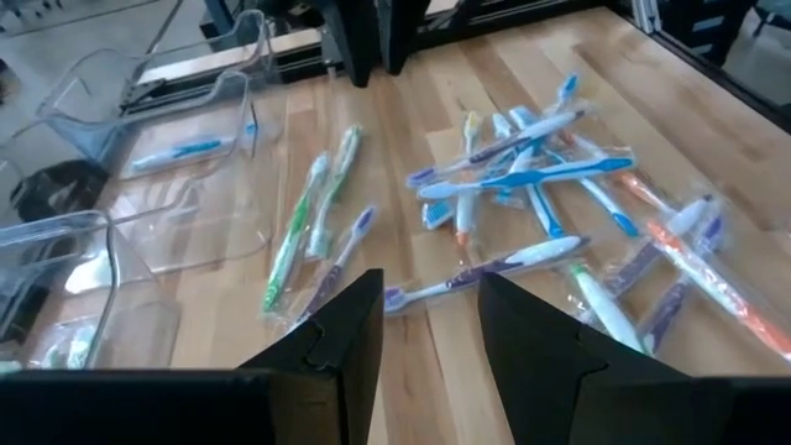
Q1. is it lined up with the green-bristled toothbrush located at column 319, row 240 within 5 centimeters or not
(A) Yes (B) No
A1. B

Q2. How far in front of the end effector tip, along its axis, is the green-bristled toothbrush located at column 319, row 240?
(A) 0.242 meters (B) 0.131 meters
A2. A

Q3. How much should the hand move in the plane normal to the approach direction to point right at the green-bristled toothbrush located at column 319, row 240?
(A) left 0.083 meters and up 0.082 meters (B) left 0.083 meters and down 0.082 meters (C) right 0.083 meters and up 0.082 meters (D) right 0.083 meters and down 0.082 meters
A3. B

